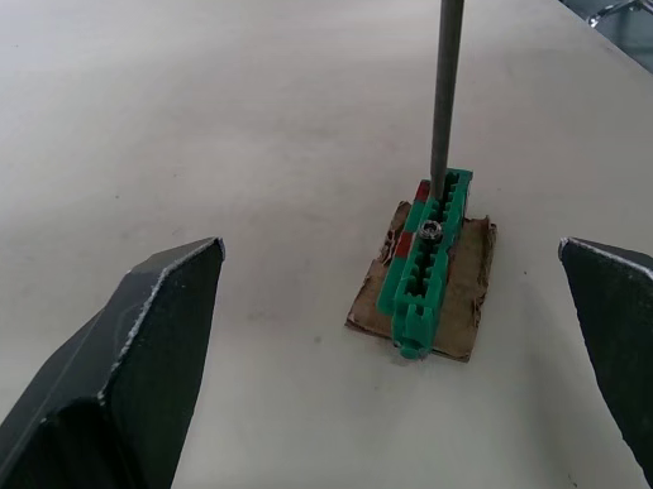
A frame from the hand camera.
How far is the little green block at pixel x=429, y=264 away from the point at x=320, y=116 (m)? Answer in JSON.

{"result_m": 0.083}

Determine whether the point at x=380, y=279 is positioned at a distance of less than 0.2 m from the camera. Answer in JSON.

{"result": true}

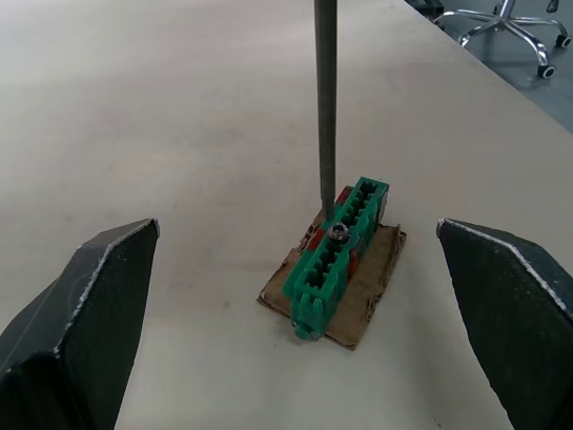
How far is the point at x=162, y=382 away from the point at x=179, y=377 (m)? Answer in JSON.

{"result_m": 0.004}

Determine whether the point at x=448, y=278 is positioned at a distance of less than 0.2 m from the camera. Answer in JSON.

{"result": true}

